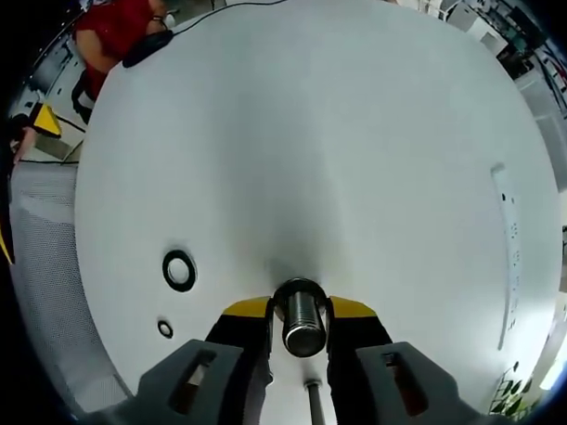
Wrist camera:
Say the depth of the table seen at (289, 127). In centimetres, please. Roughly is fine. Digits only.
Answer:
16
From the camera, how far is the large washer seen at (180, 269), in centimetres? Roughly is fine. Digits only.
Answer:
14
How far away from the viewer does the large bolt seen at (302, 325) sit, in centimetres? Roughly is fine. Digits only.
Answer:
7
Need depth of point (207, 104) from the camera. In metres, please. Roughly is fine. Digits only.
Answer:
0.17
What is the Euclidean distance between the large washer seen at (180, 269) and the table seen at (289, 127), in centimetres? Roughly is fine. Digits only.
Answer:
15
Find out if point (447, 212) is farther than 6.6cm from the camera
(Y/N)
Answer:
Y
